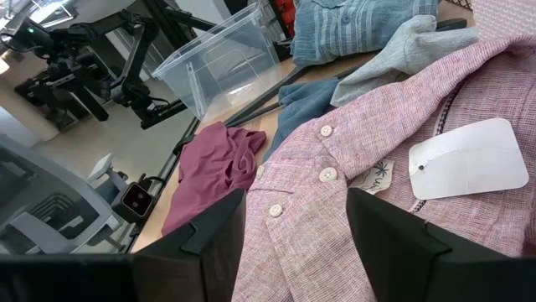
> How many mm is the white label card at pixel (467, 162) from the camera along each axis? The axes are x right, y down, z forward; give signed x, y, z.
(100, 5, 135)
